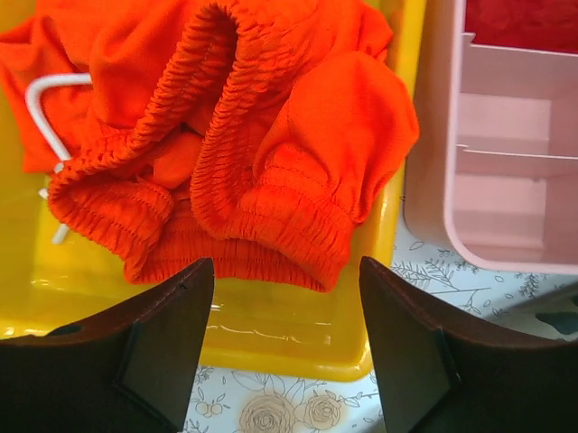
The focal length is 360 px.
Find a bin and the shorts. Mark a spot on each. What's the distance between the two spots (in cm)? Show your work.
Bin: at (298, 347), depth ≈ 21.5 cm
Shorts: at (226, 135), depth ≈ 18.4 cm
Difference across the image ≈ 12.7 cm
Depth difference = 21.5 − 18.4 = 3.1 cm
Straight-line distance = √(difference across the image² + depth difference²) = √(12.7² + 3.1²) = 13.1 cm
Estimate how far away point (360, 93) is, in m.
0.181
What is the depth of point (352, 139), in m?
0.189
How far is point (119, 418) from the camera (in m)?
0.072
